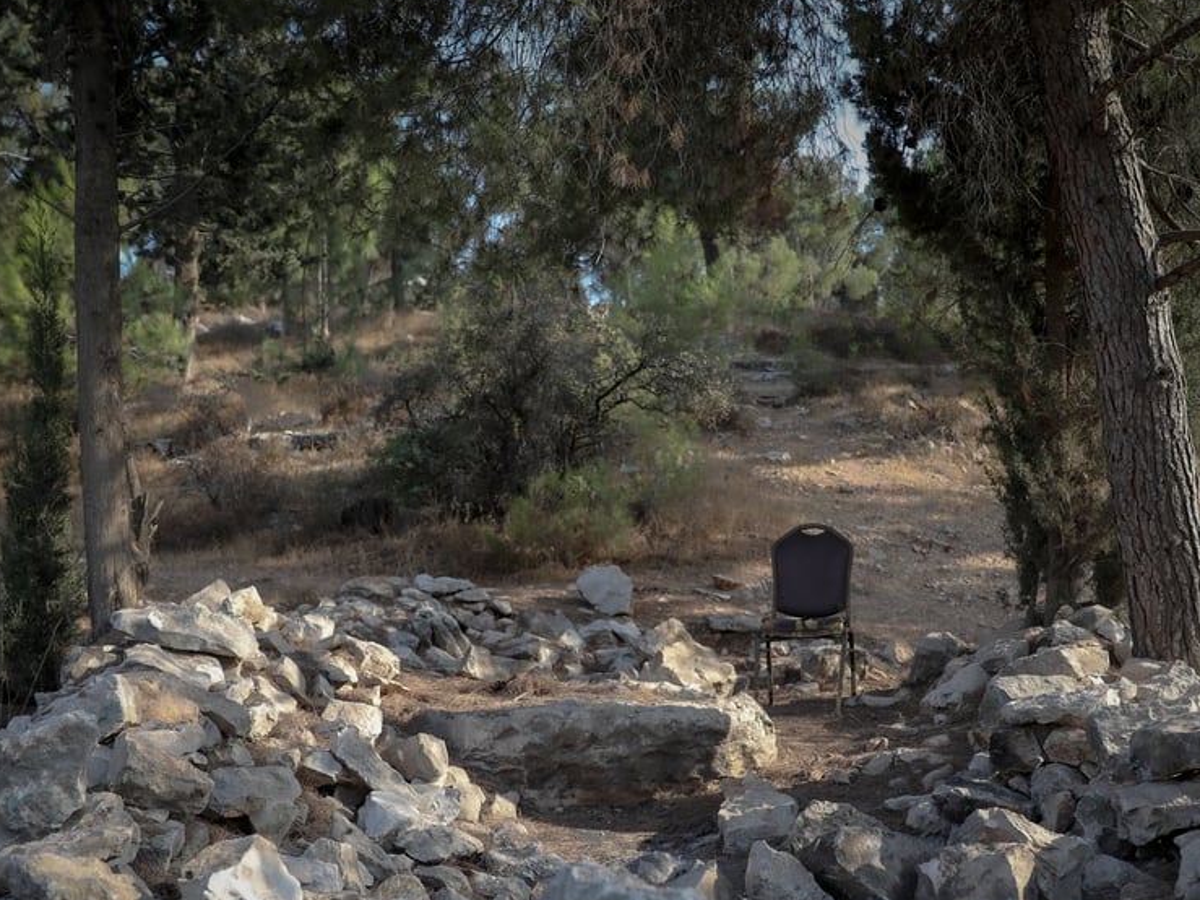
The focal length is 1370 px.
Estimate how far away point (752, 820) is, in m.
5.05
